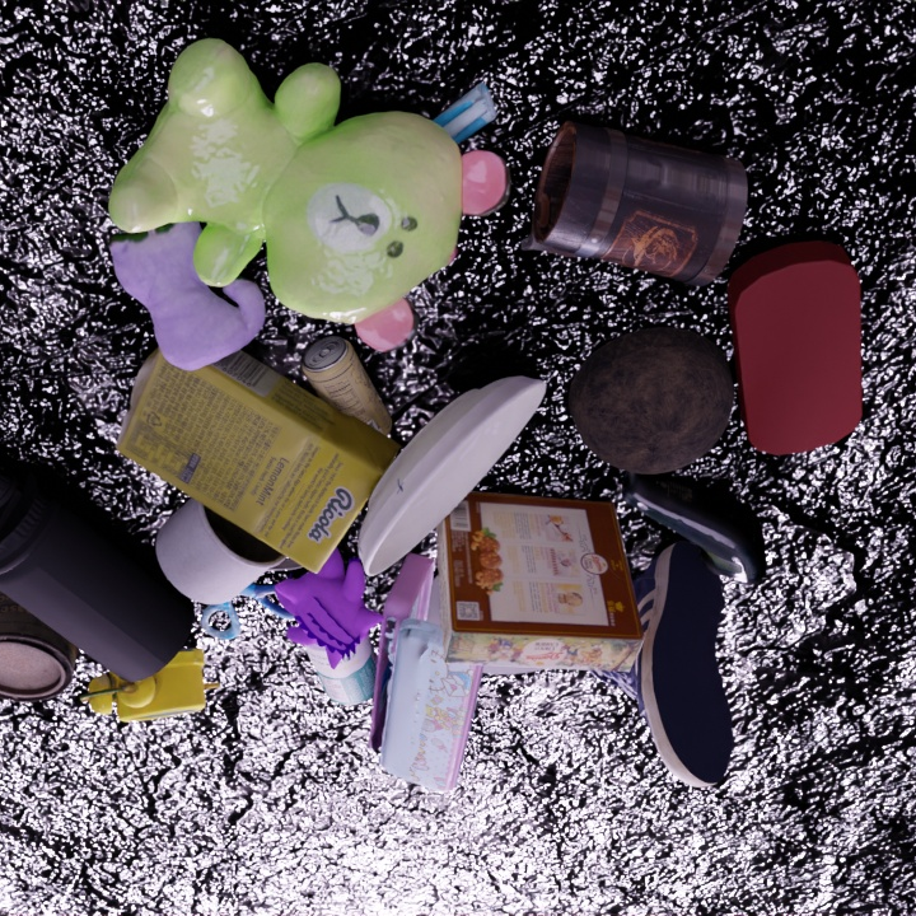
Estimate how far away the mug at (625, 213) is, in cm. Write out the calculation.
Edges: (538, 180), (742, 227)
Physical size parallel to the image plane ~ 13.0 cm
Size in the image = sqrt((742 - 538)**2 + (227 - 180)**2) = 209 px
Focal length ~ 1170 px
Depth = focal length * physical size / size in the image = 1170 * 13.0 / 209 = 72.8 cm
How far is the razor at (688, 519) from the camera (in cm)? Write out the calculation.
Edges: (628, 474), (762, 577)
Physical size parallel to the image plane ~ 13.7 cm
Size in the image = sqrt((762 - 628)**2 + (577 - 474)**2) = 169 px
Depth = focal length * physical size / size in the image = 1170 * 13.7 / 169 = 94.8 cm
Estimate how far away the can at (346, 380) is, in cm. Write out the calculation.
Edges: (331, 335), (387, 436)
Physical size parallel to the image plane ~ 8.2 cm
Size in the image = sqrt((387 - 331)**2 + (436 - 335)**2) = 115 px
Depth = focal length * physical size / size in the image = 1170 * 8.2 / 115 = 83.4 cm
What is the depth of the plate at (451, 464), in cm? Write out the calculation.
Edges: (540, 380), (363, 569)
Physical size parallel to the image plane ~ 18.2 cm
Size in the image = sqrt((540 - 363)**2 + (569 - 380)**2) = 259 px
Depth = focal length * physical size / size in the image = 1170 * 18.2 / 259 = 82.2 cm
